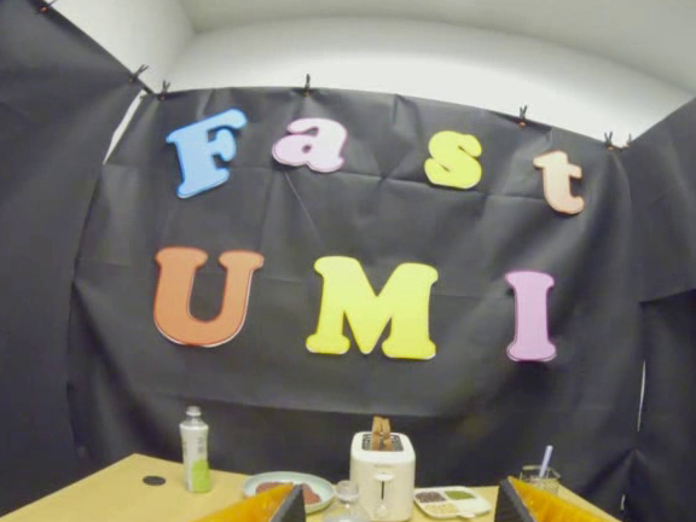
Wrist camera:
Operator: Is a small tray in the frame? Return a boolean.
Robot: true
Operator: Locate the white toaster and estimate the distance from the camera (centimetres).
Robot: (x=382, y=475), 59 centimetres
